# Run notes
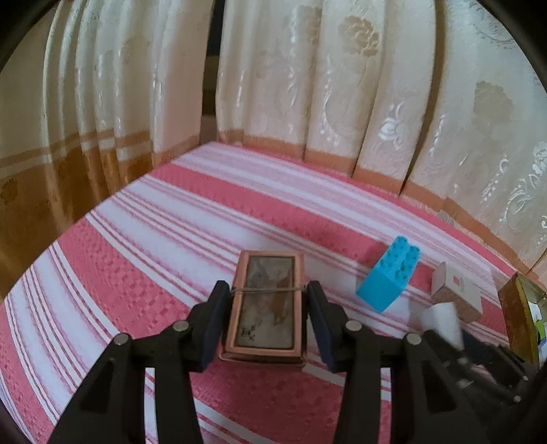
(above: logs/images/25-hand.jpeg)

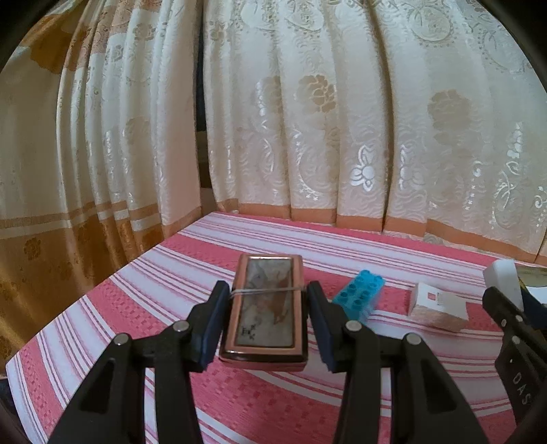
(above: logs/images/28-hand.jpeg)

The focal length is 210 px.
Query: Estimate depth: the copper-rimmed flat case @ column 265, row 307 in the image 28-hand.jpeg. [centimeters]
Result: Around 10.4 centimeters.
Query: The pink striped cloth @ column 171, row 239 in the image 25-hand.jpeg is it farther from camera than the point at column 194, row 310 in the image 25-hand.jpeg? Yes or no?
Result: Yes.
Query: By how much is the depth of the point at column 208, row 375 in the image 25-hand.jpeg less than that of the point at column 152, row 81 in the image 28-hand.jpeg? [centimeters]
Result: 18.2 centimeters.
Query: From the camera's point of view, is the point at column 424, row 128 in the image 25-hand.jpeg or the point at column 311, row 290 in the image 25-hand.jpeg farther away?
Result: The point at column 424, row 128 in the image 25-hand.jpeg.
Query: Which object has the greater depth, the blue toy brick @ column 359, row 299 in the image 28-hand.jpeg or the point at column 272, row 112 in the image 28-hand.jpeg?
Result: The point at column 272, row 112 in the image 28-hand.jpeg.
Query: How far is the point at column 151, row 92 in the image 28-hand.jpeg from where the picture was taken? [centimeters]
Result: Around 29.9 centimeters.
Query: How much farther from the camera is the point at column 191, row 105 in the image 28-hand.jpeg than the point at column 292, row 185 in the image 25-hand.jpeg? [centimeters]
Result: 7.1 centimeters.
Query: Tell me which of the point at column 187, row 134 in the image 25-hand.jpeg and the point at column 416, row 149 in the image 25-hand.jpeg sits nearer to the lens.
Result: The point at column 416, row 149 in the image 25-hand.jpeg.
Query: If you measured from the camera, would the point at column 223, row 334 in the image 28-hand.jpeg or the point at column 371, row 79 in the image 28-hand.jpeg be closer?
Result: The point at column 223, row 334 in the image 28-hand.jpeg.
